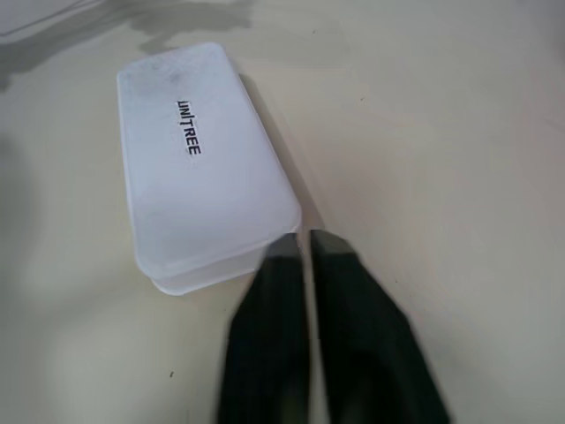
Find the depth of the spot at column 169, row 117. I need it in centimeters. 19.1 cm
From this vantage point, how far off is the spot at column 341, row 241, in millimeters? 86 mm
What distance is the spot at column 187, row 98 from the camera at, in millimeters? 201 mm
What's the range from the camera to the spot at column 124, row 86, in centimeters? 21.5 cm
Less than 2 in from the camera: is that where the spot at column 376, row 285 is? no
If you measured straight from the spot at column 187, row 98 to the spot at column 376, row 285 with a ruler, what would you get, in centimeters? 16.8 cm
